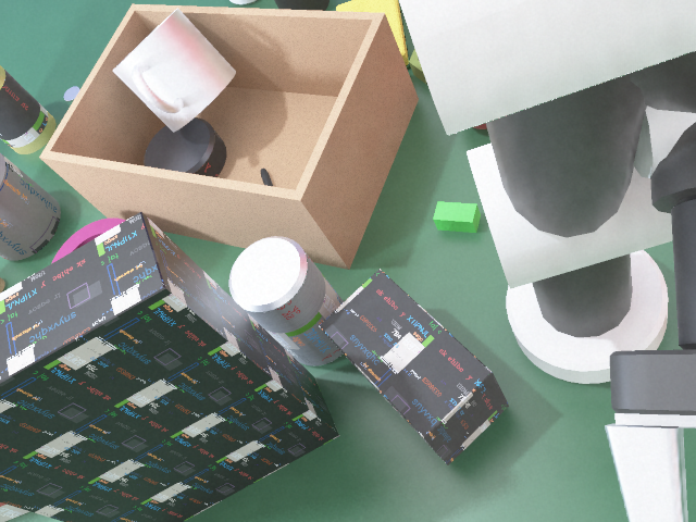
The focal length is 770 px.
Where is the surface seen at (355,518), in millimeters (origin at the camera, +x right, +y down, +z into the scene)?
(6, 201, 606)

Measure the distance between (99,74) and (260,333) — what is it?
1.249 ft

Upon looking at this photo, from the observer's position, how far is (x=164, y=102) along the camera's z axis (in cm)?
72.9

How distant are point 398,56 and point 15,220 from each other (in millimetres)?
435

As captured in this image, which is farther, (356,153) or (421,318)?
(356,153)

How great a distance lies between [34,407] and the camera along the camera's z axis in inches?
17.69

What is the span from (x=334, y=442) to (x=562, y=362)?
19.8cm

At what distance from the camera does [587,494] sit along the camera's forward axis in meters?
0.558

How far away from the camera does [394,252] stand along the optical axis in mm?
710

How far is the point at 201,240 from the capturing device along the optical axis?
0.795 metres

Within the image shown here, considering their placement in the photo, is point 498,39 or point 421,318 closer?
point 498,39

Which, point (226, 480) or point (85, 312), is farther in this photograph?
point (226, 480)

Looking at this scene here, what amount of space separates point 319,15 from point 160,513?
0.458 m

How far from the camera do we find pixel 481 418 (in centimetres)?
58.4

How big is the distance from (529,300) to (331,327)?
0.513 ft

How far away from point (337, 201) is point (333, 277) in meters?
0.081

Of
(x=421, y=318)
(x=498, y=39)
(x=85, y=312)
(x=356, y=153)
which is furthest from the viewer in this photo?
(x=356, y=153)

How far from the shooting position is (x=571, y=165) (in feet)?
1.068

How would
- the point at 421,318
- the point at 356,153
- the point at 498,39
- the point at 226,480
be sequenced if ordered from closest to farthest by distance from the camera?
the point at 498,39
the point at 421,318
the point at 226,480
the point at 356,153

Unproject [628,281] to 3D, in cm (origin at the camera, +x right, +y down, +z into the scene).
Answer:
(19.4, 1.4, 53.7)

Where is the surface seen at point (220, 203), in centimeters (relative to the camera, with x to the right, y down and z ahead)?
(-11.4, -5.1, 68.9)

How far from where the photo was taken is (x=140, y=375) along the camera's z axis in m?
0.467

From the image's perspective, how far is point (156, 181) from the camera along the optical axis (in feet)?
2.285
